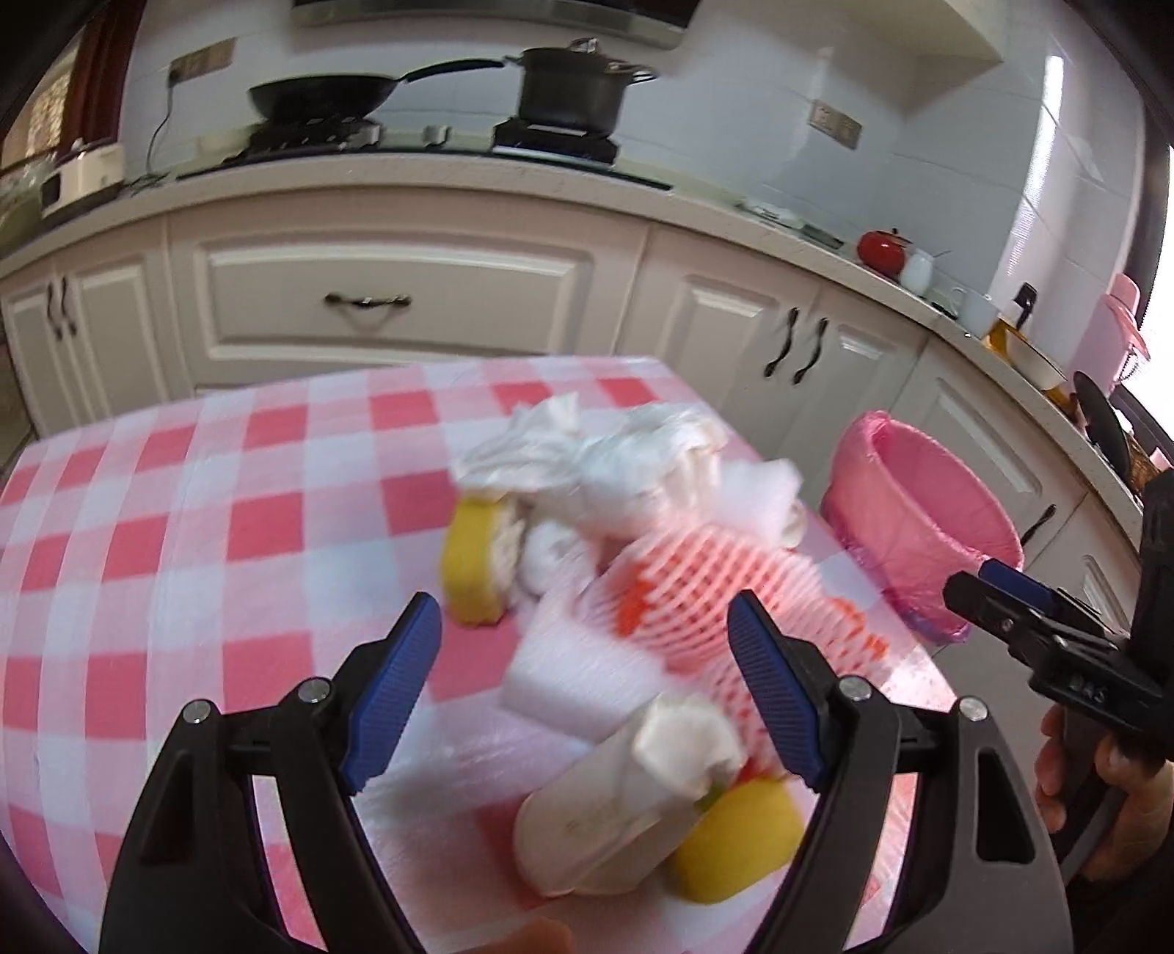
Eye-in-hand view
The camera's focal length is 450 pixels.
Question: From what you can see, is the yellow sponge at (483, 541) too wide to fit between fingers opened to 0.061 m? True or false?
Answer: false

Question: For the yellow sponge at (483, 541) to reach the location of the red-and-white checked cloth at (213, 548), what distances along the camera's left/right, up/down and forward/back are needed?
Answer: 0.190 m to the left, 0.014 m down, 0.007 m forward

